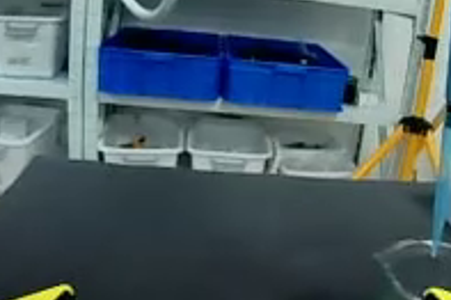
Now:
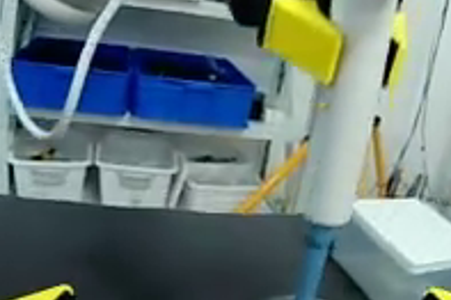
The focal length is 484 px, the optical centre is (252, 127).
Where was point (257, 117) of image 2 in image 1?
[350, 101]
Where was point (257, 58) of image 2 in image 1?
[348, 42]
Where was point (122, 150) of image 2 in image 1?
[214, 136]
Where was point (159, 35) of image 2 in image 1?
[249, 22]
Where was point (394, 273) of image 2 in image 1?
out of view
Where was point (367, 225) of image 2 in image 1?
out of view
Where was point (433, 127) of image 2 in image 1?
out of view
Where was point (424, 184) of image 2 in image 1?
out of view
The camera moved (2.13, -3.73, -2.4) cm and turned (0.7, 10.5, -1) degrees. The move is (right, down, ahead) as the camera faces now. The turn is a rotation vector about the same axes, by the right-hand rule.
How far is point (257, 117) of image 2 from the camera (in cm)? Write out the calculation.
In image 1: (350, 101)
Lens distortion: small
With the camera's turn undone = (350, 101) rotated by (-0.7, -10.5, 1) degrees = (260, 108)
Parallax in y = 108 - 117 = -9 px, too small to triangulate
Estimated depth ≈ 186.2 cm
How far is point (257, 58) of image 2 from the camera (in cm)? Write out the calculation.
In image 1: (348, 42)
Lens distortion: small
With the camera's turn undone = (348, 42) rotated by (-0.7, -10.5, 1) degrees = (259, 51)
Parallax in y = 51 - 58 = -7 px, too small to triangulate
Estimated depth ≈ 225.1 cm
